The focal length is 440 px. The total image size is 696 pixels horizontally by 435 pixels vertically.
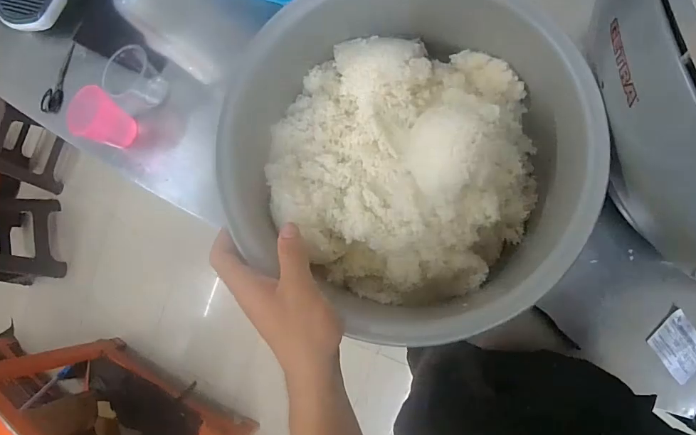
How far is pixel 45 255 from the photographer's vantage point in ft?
5.33

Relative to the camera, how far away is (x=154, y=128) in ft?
2.26

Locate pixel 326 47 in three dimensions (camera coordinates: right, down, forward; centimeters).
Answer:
(-2.8, -19.4, 47.5)

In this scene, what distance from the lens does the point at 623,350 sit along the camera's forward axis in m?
0.51

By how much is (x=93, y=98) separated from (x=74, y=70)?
0.29 metres

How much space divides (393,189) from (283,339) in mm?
189

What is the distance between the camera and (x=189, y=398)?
4.564ft

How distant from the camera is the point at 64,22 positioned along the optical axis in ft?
2.47

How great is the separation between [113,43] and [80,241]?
3.664ft

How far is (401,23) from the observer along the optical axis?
470 mm

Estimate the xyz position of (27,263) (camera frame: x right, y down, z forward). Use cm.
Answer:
(-152.4, 23.4, 165.0)

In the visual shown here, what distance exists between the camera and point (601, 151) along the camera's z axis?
33.1cm

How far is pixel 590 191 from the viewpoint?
333 millimetres

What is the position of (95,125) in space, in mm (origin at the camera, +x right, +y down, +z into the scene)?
(-397, -136, 590)

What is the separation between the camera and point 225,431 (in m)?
1.33
